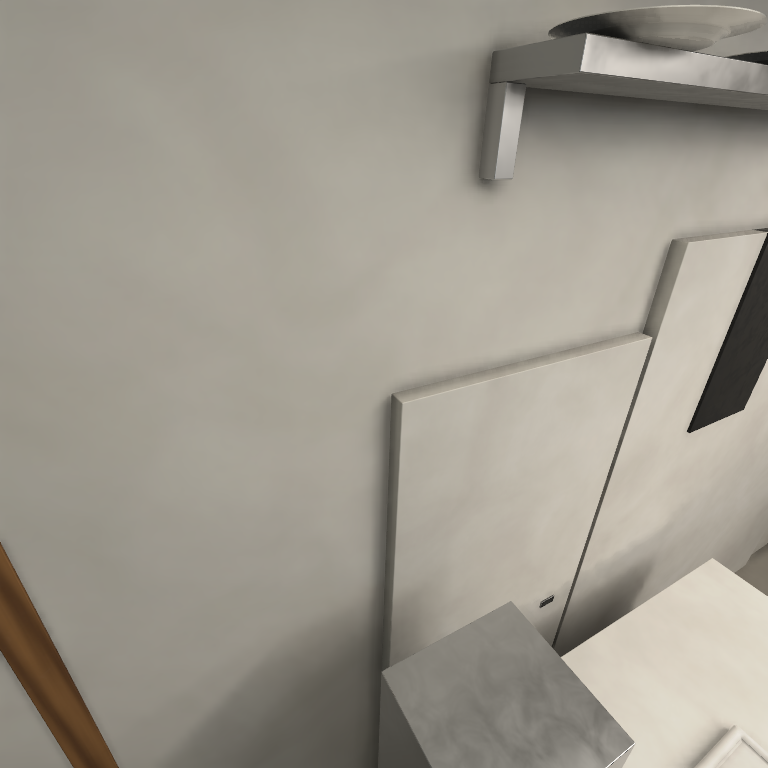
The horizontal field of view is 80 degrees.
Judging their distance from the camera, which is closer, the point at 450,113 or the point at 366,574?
the point at 450,113

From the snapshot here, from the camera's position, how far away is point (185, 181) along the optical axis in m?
0.555

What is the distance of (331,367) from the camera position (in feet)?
2.532

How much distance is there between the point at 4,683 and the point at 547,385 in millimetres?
1121

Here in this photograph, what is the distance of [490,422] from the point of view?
0.978m

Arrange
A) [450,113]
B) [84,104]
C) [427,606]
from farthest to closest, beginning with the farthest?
[427,606] > [450,113] > [84,104]

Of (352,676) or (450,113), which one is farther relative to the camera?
(352,676)

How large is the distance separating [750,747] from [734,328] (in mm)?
1091

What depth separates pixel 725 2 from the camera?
0.843m

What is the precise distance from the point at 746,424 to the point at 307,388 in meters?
1.793

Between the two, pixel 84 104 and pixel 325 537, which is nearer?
pixel 84 104

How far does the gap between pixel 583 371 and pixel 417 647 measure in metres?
0.858

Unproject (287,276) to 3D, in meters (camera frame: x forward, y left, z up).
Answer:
(0.667, 0.141, 0.157)

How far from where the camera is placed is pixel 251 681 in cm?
103.0

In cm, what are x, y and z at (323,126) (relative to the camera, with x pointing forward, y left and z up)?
(60.3, 8.0, 34.0)

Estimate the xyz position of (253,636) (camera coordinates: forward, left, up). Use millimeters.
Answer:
(968, 277, -536)

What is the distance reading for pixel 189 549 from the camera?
2.599 feet

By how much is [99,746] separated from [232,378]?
2.631 ft

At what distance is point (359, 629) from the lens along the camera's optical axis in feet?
3.765

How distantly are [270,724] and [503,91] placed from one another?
1437mm

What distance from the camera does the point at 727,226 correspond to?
116.4 cm

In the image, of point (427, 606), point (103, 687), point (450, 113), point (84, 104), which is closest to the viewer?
point (84, 104)

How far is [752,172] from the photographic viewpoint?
1.115 m
